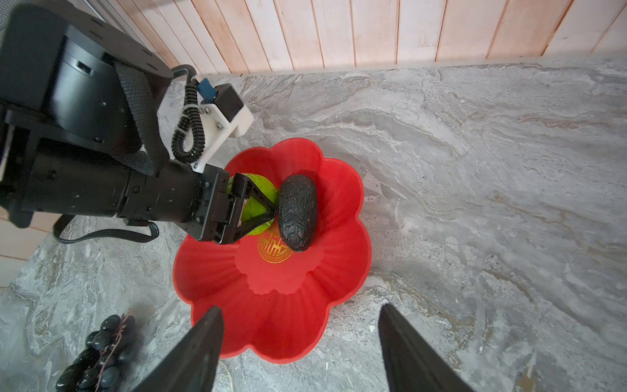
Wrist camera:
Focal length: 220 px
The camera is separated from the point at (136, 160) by 6.3 inches.
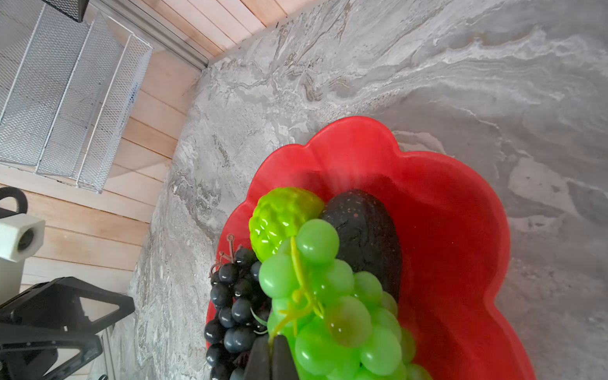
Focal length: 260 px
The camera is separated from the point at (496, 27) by 8.5 inches.
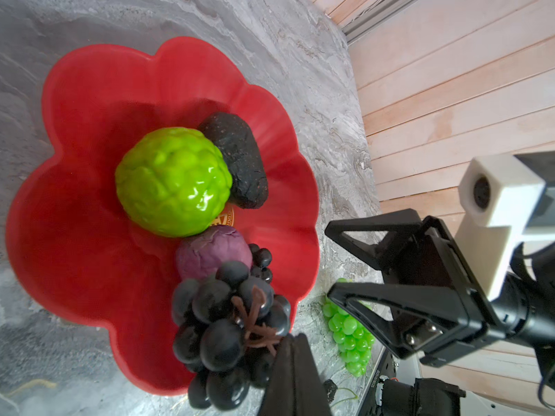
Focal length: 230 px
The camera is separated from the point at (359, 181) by 21.1 inches.
